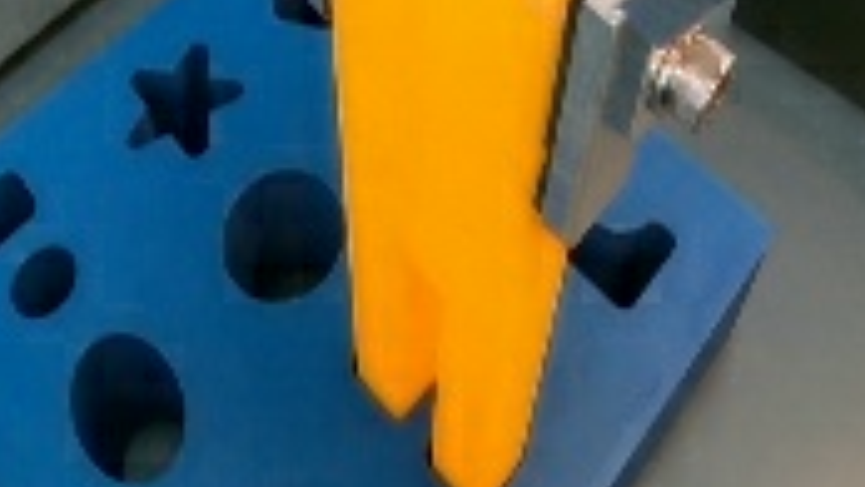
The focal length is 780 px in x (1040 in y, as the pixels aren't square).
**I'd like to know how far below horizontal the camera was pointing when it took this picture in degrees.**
55 degrees

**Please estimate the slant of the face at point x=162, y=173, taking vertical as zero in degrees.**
89 degrees

